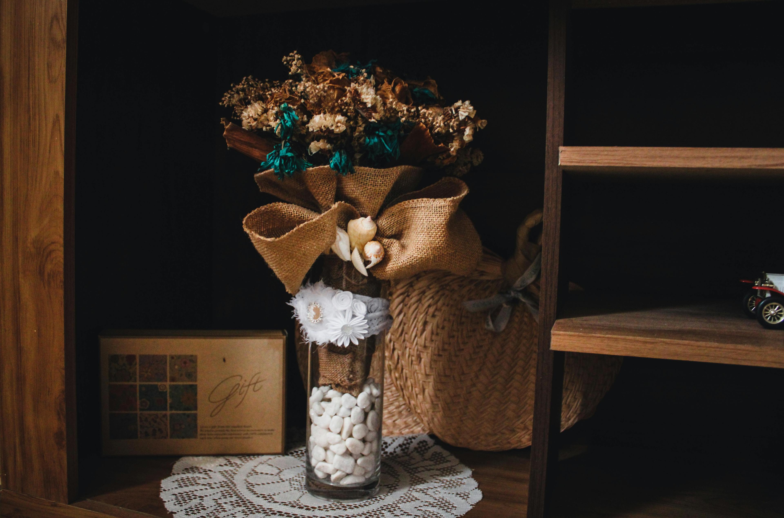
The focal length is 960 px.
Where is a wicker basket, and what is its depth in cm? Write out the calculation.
Pixel: (478, 358)
Opposite edges: (391, 311), (589, 414)
Size in pixels = √((589 - 391)² + (414 - 311)²) = 223 px
Real size ≈ 27.8 cm
Depth = focal length · real size / size in pixels = 960 · 27.8 / 223 = 119.7 cm
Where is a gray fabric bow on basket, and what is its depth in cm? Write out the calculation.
Pixel: (508, 300)
Opposite edges: (484, 322), (541, 268)
Size in pixels = √((541 - 484)² + (322 - 268)²) = 79 px
Real size ≈ 9.5 cm
Depth = focal length · real size / size in pixels = 960 · 9.5 / 79 = 115.4 cm
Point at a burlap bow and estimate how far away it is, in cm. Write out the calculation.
Pixel: (357, 196)
Opposite edges: (247, 217), (473, 227)
Size in pixels = √((473 - 247)² + (227 - 217)²) = 226 px
Real size ≈ 24.5 cm
Depth = focal length · real size / size in pixels = 960 · 24.5 / 226 = 104.1 cm
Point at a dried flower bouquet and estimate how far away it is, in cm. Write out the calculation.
Pixel: (351, 230)
Opposite edges: (345, 54), (348, 497)
Size in pixels = √((348 - 345)² + (497 - 54)²) = 443 px
Real size ≈ 48.4 cm
Depth = focal length · real size / size in pixels = 960 · 48.4 / 443 = 104.9 cm
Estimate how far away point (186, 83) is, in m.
1.314
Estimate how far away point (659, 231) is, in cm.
119.3
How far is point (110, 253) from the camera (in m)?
1.216
